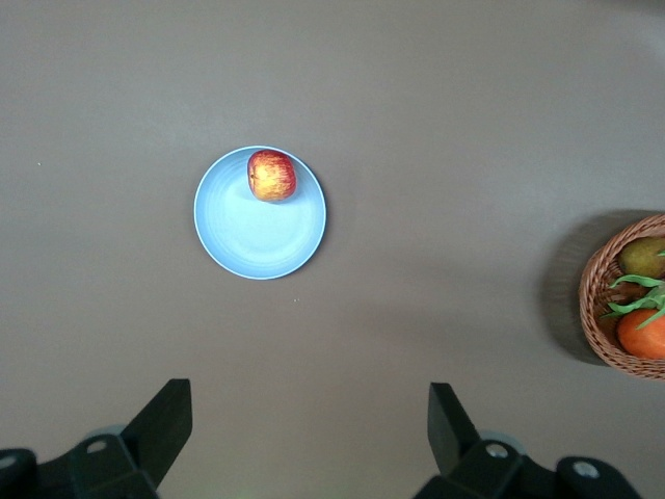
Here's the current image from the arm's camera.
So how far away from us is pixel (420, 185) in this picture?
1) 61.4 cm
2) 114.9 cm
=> 1) 61.4 cm
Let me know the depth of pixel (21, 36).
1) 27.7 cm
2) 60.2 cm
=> 2) 60.2 cm
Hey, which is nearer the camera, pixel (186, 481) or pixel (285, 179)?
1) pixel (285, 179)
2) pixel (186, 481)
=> 1) pixel (285, 179)
